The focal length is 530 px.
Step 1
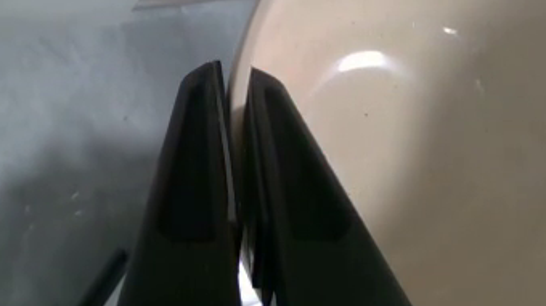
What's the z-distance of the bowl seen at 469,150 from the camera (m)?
0.192
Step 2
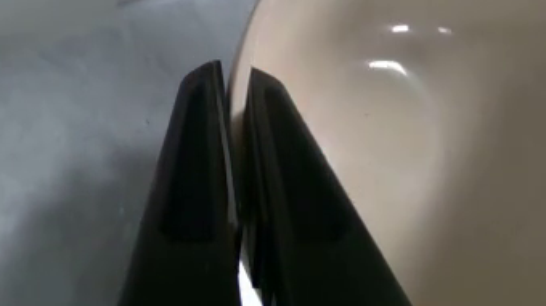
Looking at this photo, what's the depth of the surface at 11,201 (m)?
0.621
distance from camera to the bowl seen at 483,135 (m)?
0.188
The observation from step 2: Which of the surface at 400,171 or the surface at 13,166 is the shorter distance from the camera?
surface at 400,171
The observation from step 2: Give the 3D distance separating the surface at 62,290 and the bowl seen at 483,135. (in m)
0.591
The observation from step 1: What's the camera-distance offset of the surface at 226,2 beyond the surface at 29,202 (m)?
0.147
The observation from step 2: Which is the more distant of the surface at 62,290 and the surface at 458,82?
surface at 62,290
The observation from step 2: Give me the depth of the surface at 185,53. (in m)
0.700
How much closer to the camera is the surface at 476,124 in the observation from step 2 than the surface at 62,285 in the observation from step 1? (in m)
0.512
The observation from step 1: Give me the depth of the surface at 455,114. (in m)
0.191
